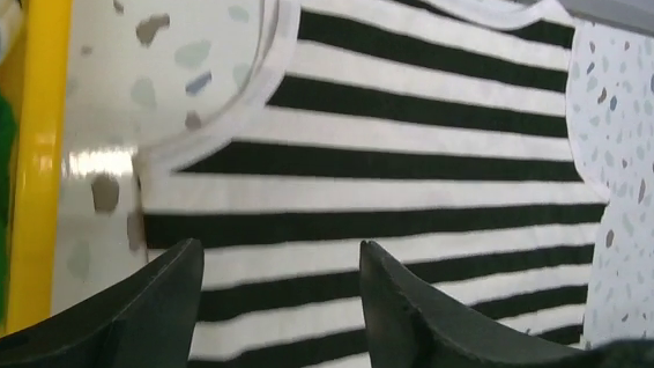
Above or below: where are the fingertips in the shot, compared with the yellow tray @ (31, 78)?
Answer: Below.
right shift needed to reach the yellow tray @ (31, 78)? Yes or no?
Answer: No.
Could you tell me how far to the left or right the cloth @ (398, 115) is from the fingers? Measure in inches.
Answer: Right 2.8 in.
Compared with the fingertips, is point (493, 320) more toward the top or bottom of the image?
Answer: Bottom.
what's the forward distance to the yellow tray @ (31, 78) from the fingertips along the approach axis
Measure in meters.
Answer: 0.034 m.
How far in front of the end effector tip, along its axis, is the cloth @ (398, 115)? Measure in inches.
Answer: 5.8 in.
